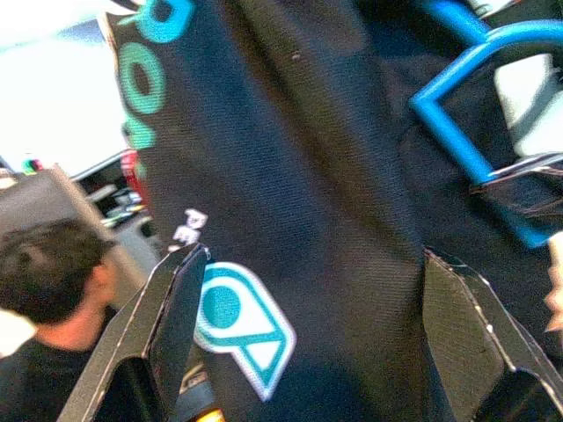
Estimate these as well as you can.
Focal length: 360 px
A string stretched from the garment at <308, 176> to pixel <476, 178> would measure 5.8 cm.
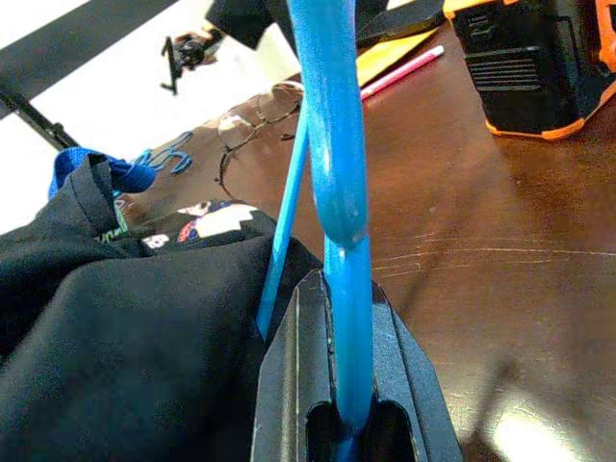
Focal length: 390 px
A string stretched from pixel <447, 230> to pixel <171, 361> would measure 17.9 cm.
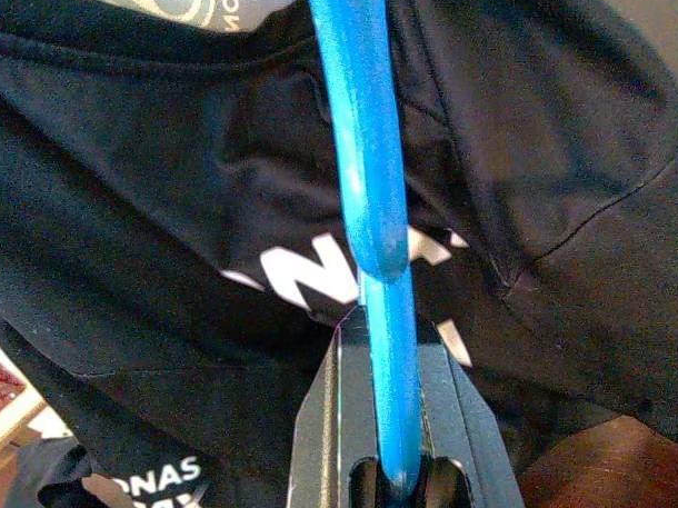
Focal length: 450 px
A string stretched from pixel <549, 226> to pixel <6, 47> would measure 13.9 cm.
